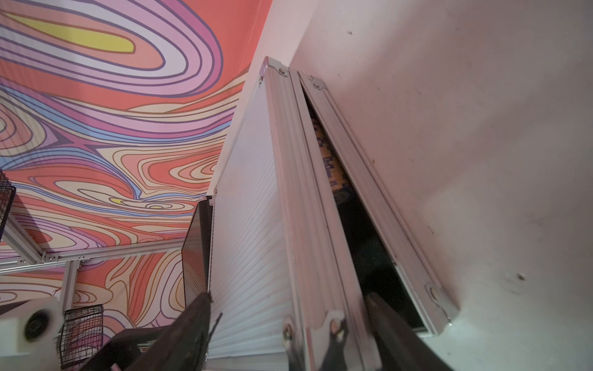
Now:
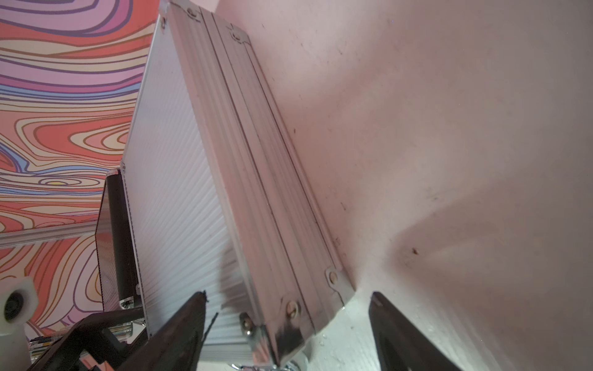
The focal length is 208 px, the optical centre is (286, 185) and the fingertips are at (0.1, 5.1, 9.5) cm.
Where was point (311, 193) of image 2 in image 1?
[400, 215]
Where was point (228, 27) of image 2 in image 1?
[309, 79]
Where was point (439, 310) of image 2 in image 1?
[559, 340]
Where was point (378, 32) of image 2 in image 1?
[459, 74]
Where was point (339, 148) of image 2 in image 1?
[423, 176]
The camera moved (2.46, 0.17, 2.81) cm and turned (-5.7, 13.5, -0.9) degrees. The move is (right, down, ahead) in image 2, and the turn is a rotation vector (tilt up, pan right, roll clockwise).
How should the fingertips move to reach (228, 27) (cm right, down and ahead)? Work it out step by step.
Match in image 1: (309, 79)
Lens distortion: small
Without the rotation = (309, 79) rotated by (5.7, -13.5, 0.9) degrees = (262, 51)
Parallax in x = 262 - 228 = 34 px
Pixels from centre = 262 - 286 = -24 px
Depth = (focal length * move right - pixels from centre * move ahead) / parallax = (208 * 2.46 - (-24) * 2.81) / 34 = (511.68 - (-67.44)) / 34 = 579.12 / 34 = 17.0 cm
Right of the camera ≈ -4.7 cm
Down from the camera ≈ -12.1 cm
Offset = (right, down, depth) - fingertips = (-4.7, -12.1, 17.0) - (0.1, 5.1, 9.5) = (-4.8, -17.2, 7.5) cm
Would the fingertips close on that exact spot? no
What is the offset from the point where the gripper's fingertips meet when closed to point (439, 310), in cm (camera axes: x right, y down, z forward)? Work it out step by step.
Match in image 1: (559, 340)
Lens distortion: small
Without the rotation = (559, 340) rotated by (5.7, -13.5, 0.9) degrees = (444, 285)
Parallax in y = 285 - 310 = -25 px
Pixels from centre = 285 - 185 = 100 px
Depth = (focal length * move down - pixels from centre * move ahead) / parallax = (208 * 0.17 - 100 * 2.81) / (-25) = (35.36 - 281) / (-25) = -245.64 / (-25) = 9.8 cm
Right of the camera ≈ 7.3 cm
Down from the camera ≈ 5.5 cm
Offset = (right, down, depth) - fingertips = (7.3, 5.5, 9.8) - (0.1, 5.1, 9.5) = (7.2, 0.4, 0.3) cm
Would the fingertips close on that exact spot? no
